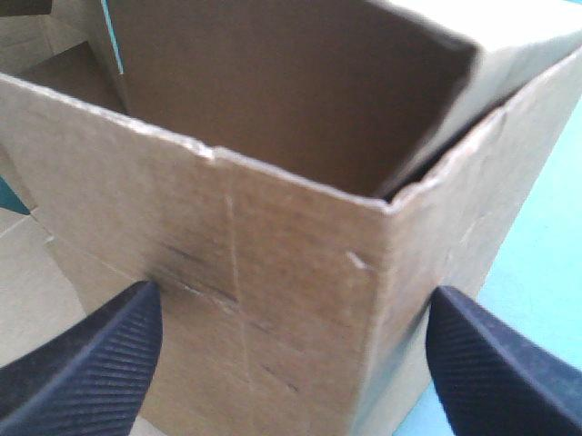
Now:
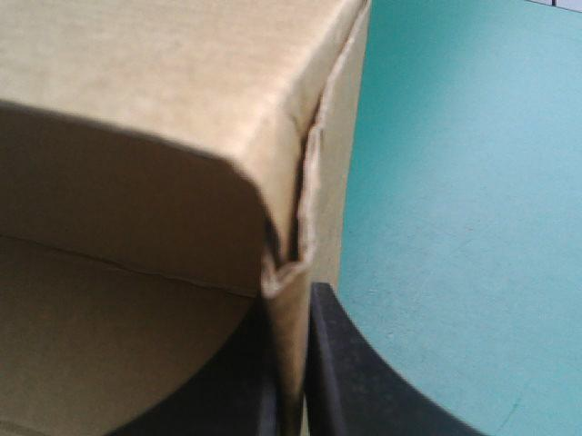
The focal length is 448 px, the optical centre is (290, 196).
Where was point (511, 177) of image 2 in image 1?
out of view
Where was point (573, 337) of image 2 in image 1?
out of view
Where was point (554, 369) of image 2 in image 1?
out of view
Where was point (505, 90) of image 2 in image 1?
out of view
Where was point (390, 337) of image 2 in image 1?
hidden
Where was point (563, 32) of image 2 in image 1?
out of view
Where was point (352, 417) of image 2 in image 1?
on the gripper
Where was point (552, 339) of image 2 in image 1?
out of view
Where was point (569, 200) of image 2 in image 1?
out of view
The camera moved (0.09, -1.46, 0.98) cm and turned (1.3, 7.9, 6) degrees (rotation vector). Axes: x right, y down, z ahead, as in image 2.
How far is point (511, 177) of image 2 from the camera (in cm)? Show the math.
In image 1: out of view, so can't triangulate
Depth by eye ≈ 32.1 cm
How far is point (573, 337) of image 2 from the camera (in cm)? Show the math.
In image 1: out of view, so can't triangulate
Depth by eye ≈ 25.1 cm
